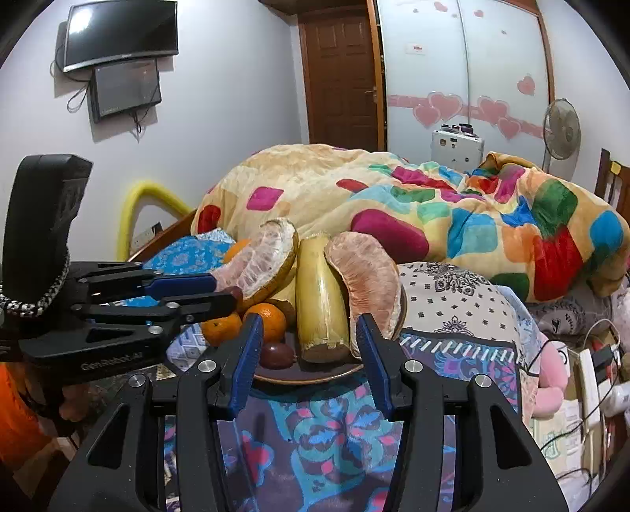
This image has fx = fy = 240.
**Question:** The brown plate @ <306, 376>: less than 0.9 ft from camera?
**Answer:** yes

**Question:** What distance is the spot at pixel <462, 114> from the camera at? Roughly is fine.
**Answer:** 4 ft.

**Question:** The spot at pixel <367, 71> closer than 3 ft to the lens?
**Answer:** no

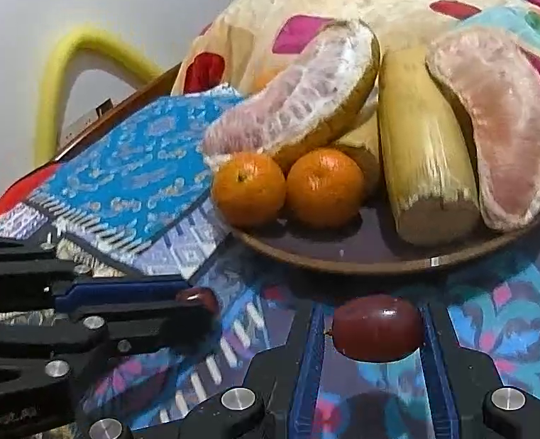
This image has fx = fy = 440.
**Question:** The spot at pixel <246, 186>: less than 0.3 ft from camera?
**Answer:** no

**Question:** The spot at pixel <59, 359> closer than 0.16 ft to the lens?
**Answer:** no

